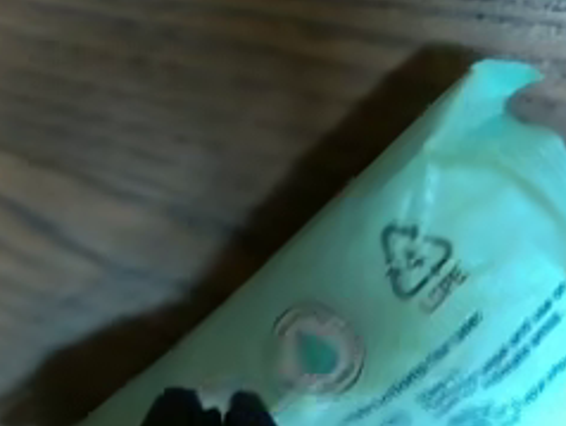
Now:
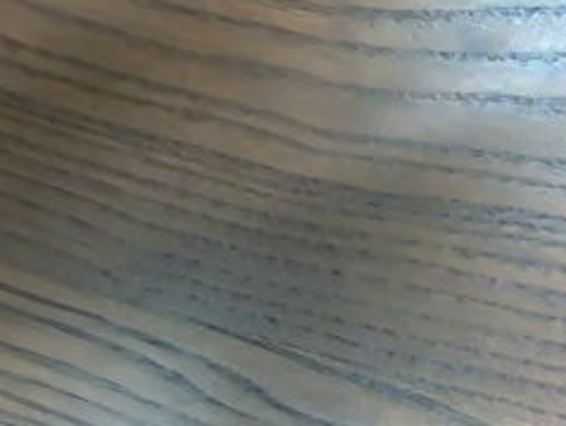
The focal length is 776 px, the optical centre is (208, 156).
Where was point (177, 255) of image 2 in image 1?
out of view
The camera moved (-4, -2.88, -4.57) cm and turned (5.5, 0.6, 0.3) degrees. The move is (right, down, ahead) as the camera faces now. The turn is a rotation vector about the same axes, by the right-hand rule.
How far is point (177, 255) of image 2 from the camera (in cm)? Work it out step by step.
Match in image 1: out of view, so can't triangulate
Estimated depth ~ 17.4 cm
